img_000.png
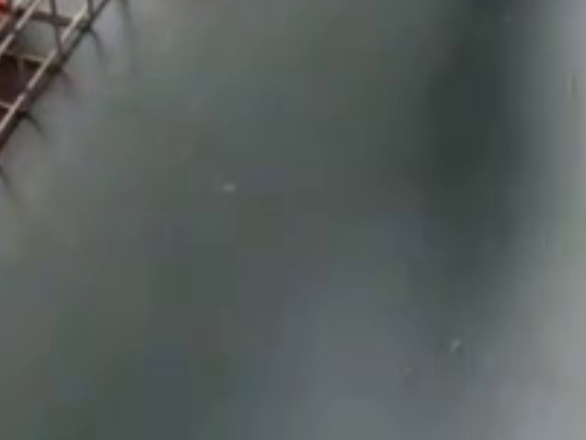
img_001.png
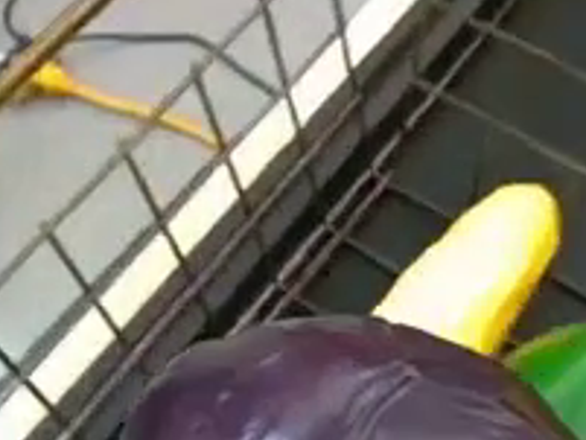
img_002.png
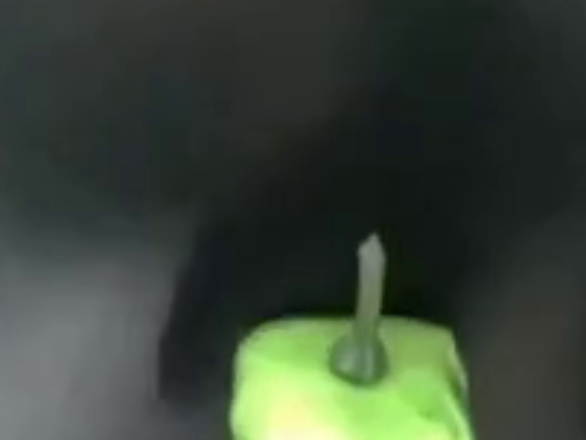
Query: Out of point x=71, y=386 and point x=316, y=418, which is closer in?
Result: point x=316, y=418
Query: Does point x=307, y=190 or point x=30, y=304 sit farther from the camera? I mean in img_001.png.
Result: point x=30, y=304
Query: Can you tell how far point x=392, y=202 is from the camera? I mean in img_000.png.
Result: roughly 12.6 inches
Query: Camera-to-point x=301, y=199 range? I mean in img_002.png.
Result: roughly 4.5 inches
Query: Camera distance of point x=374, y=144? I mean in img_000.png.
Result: roughly 13.3 inches
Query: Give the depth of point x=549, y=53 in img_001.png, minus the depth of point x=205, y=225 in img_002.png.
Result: 8.7 inches
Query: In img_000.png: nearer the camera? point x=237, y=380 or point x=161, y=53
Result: point x=237, y=380
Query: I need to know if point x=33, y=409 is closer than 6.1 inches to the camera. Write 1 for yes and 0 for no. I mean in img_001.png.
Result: 0
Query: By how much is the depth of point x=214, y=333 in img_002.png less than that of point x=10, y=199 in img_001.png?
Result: 48.3 inches
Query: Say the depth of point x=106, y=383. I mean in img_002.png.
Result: roughly 4.9 inches
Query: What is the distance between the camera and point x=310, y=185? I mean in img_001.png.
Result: roughly 11.7 inches
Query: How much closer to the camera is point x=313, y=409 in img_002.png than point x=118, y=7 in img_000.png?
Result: 11.6 inches
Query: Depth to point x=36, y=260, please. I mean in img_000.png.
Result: roughly 12.3 inches
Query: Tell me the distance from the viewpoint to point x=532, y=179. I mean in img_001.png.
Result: roughly 12.2 inches
